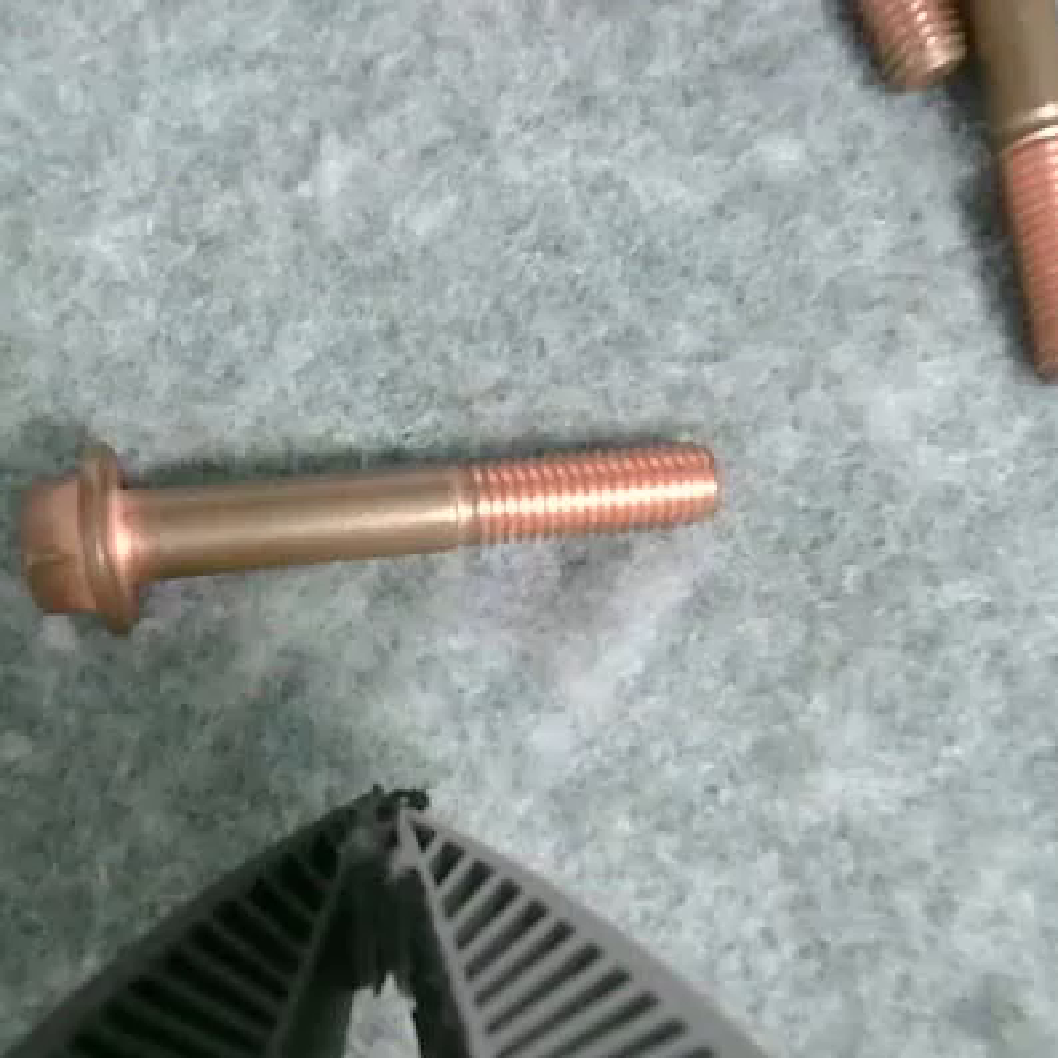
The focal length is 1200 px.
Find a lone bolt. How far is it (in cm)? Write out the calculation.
Location: (366, 521)
Endpoints: (19, 542), (584, 534)
Apparent size = √((584 − 19)² + (542 − 534)²) = 565 px
Actual size ≈ 5.9 cm
Depth = focal length × actual size / apparent size = 1200 × 5.9 / 565 = 12.5 cm
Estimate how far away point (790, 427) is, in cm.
13.8
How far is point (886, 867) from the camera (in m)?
0.133
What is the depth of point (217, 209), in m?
0.139
